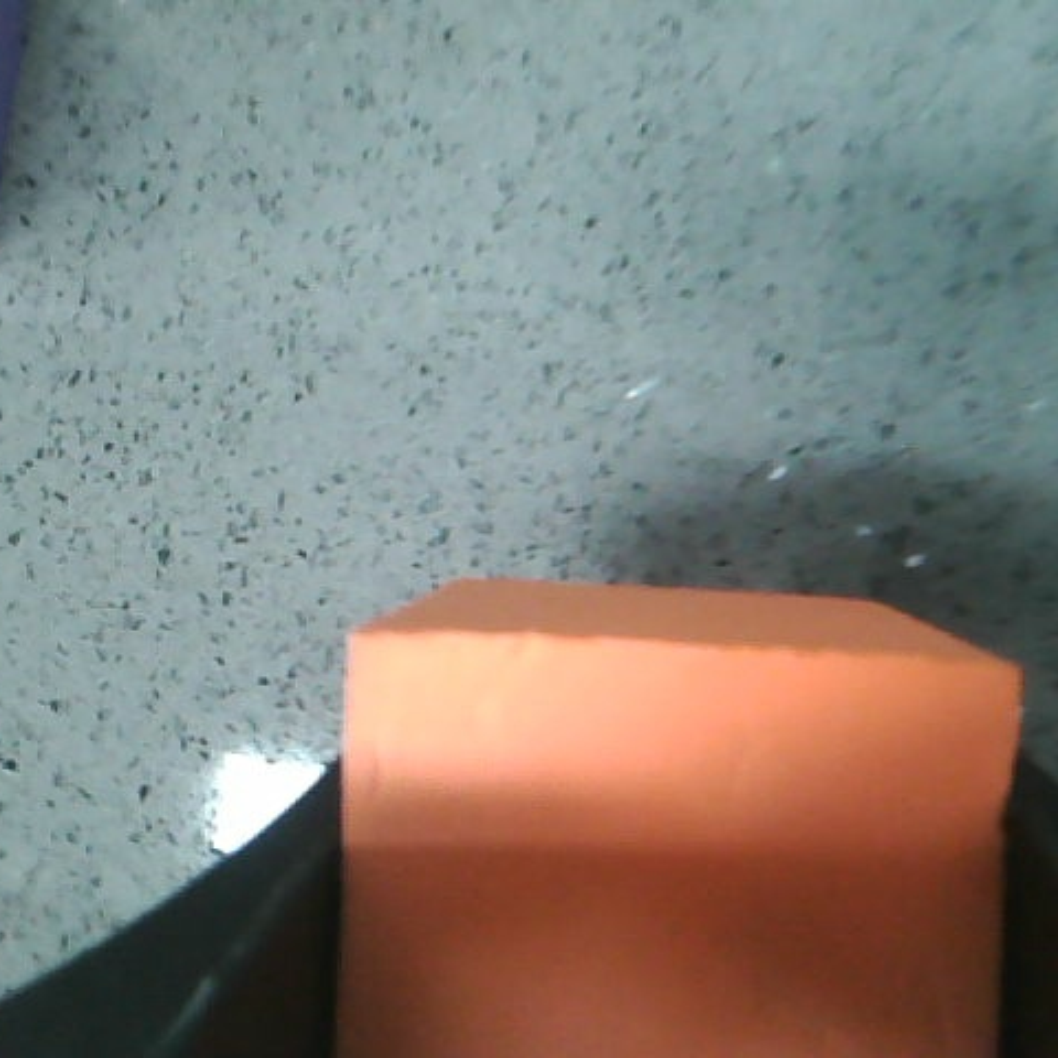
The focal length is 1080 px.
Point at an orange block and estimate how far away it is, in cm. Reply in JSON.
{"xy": [660, 821], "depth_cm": 9.2}
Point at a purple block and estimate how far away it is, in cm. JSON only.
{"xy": [3, 54], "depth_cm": 20.5}
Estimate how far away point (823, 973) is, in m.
0.069
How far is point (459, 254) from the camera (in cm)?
20.2
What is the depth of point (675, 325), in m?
0.197
